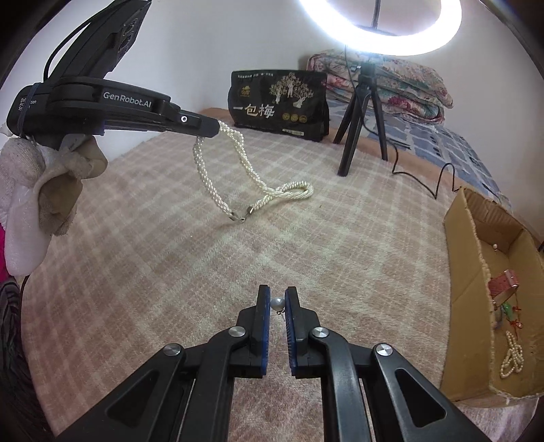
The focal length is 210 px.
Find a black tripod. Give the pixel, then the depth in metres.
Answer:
(360,116), 0.269 metres

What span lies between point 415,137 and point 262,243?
2.421ft

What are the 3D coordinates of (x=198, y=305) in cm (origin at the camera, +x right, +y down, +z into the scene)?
(-6.3, 5.7, 16.1)

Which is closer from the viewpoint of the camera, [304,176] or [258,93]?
[304,176]

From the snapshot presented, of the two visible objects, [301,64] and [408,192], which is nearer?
[408,192]

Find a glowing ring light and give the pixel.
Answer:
(381, 37)

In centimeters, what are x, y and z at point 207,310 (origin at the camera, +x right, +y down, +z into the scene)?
(-5.4, 6.0, 15.8)

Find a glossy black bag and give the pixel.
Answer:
[279, 102]

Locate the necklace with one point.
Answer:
(238, 170)

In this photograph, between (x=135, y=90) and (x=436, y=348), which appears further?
(x=436, y=348)

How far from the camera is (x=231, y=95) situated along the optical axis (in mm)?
409

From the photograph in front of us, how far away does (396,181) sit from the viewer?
0.970 feet

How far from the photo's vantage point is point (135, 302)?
158mm

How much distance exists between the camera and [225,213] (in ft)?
0.74

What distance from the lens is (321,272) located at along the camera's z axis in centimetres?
18.3

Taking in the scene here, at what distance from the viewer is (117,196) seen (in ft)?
0.90

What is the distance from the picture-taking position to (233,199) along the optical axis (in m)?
0.26

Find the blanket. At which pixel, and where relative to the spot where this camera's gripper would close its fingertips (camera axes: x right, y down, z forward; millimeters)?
(170, 255), offset (-107, -17, 67)

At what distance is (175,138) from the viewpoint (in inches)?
16.78

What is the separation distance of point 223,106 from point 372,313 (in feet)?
2.42

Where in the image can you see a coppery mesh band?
[503, 284]

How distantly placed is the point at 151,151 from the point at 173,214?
260 millimetres

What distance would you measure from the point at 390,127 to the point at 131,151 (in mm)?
814
